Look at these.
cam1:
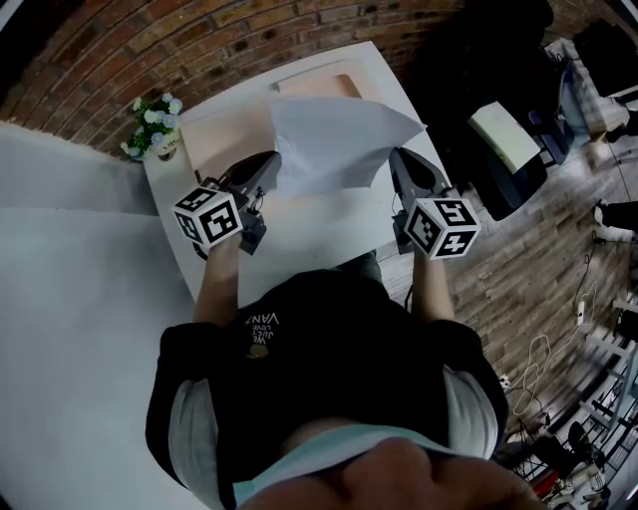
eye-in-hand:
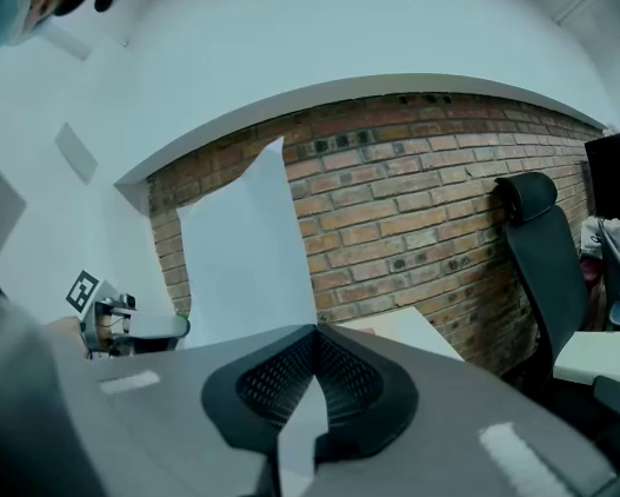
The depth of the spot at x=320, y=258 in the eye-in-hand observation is 21.4 inches.
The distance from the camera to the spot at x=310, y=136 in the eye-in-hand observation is 19.7 inches.
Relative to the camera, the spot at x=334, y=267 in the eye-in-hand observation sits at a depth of 21.4 inches.
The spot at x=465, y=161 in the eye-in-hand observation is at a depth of 17.7 inches.
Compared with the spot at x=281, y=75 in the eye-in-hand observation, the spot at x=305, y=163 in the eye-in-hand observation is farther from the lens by 6.8 inches.
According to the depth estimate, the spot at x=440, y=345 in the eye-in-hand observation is 12.6 inches from the camera.
